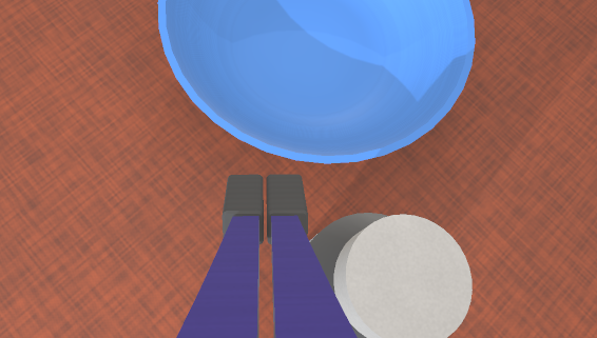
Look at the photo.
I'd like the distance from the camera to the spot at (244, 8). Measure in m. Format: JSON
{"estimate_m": 0.246}
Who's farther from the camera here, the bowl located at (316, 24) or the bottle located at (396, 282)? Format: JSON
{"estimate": "bowl"}
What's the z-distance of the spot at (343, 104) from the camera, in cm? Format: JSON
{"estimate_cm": 24.0}
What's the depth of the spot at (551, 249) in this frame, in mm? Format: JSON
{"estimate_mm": 239}
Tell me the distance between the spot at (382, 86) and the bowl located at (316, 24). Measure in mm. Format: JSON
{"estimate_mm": 42}
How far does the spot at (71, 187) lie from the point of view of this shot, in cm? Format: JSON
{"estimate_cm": 21.5}
